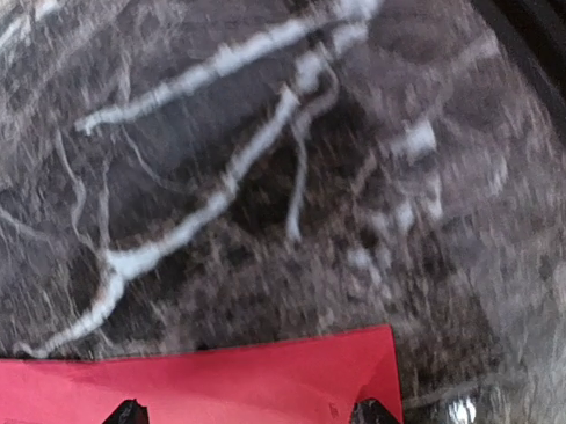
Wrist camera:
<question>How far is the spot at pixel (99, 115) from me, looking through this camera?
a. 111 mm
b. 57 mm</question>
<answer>a. 111 mm</answer>
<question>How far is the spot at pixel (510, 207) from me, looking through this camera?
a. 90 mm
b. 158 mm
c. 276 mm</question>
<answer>a. 90 mm</answer>
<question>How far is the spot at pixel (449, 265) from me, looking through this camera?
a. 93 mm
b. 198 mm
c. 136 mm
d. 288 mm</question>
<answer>a. 93 mm</answer>
